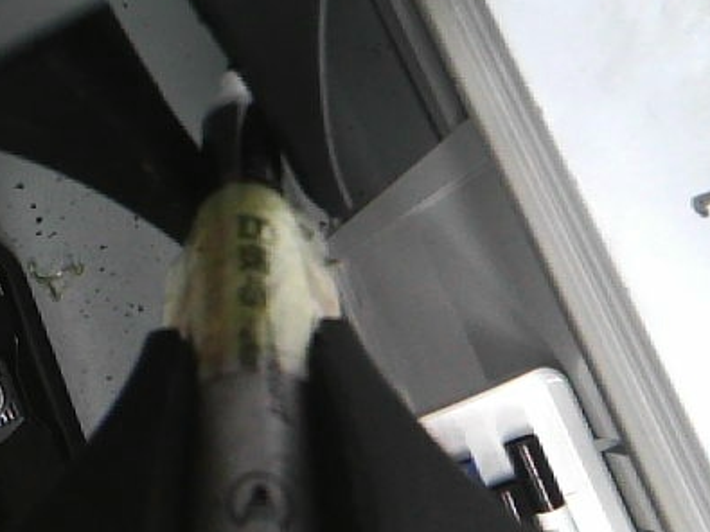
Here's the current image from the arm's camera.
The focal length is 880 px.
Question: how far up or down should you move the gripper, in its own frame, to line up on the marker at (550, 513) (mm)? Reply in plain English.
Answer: You'd move 211 mm down.

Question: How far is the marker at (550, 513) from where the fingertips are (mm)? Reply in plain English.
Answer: Distance from the fingertips to the marker at (550, 513): 325 mm.

